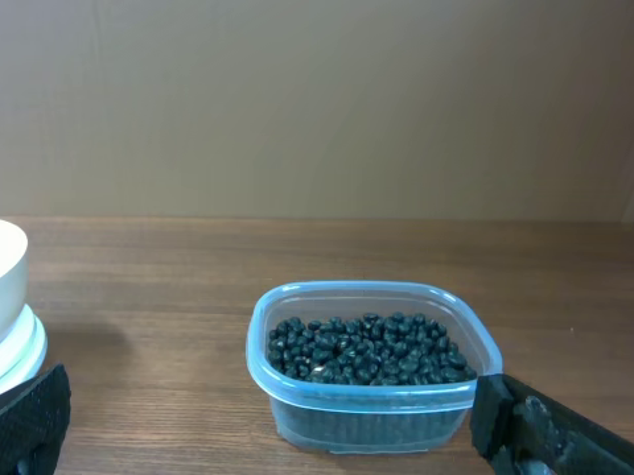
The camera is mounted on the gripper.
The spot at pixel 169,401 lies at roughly 31.7 cm from the camera.
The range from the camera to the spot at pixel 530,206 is 66.9 cm.
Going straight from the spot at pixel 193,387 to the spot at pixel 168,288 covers 15.0 cm.
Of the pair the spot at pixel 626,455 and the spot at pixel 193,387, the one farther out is the spot at pixel 193,387.
